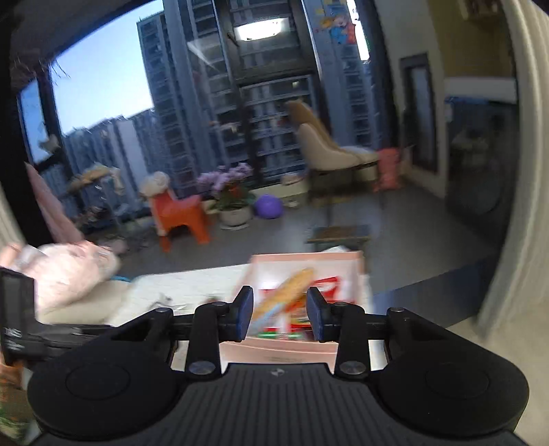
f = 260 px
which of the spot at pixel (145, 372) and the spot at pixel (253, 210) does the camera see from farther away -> the spot at pixel (253, 210)
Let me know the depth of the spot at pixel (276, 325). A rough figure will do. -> 36 cm
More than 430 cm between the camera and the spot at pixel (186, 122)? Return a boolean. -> false
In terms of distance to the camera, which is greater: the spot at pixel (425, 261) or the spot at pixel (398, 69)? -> the spot at pixel (398, 69)
